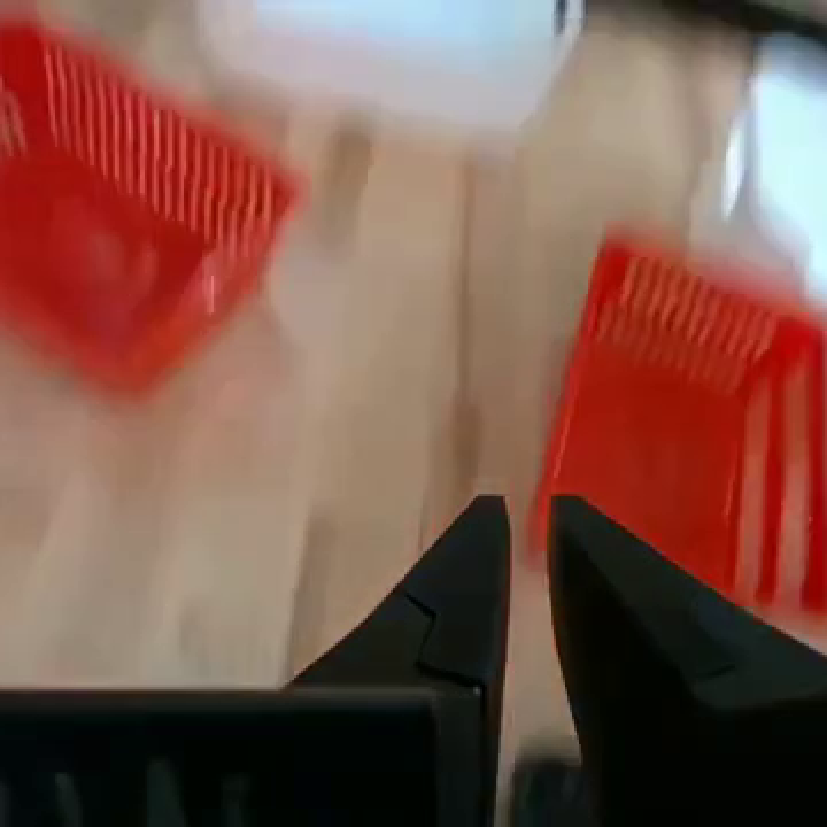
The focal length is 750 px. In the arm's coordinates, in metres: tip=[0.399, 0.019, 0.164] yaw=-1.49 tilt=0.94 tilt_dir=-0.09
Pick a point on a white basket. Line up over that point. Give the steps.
White basket: at (444, 65)
Spot straight below the gripper: (389, 729)
Gap right in the picture ≈ 0.003 m
Gap up in the picture ≈ 0.299 m
Picture right, in the arm's axes = (cos(yaw), sin(yaw)) = (cos(-1.49), sin(-1.49)) = (0.081, -0.997)
Picture up, in the arm's axes = (-sin(yaw), cos(yaw)) = (0.997, 0.081)
Move = gap right * picture right + gap up * picture up = 0.003 * (0.081, -0.997) + 0.299 * (0.997, 0.081) = (0.298, 0.021) m
New position = tip + move = (0.399, 0.019) + (0.298, 0.021) = (0.697, 0.040) m
Length of the move = sqrt(0.298^2 + 0.021^2) = 0.299 m
Lined up before moving (within 0.02 m)? 0.299 >= 0.02, so no
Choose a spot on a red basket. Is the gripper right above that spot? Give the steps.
Red basket: at (76, 205)
Spot straight below the gripper: (389, 729)
Gap right in the picture ≈ -0.145 m
Gap up in the picture ≈ 0.194 m
Picture right, in the arm's axes = (cos(yaw), sin(yaw)) = (cos(-1.49), sin(-1.49)) = (0.081, -0.997)
Picture up, in the arm's axes = (-sin(yaw), cos(yaw)) = (0.997, 0.081)
Move = gap right * picture right + gap up * picture up = -0.145 * (0.081, -0.997) + 0.194 * (0.997, 0.081) = (0.182, 0.160) m
New position = tip + move = (0.399, 0.019) + (0.182, 0.160) = (0.581, 0.179) m
Length of the move = sqrt(0.182^2 + 0.160^2) = 0.242 m
Lined up (within 0.02 m)? 0.242 >= 0.02, so no
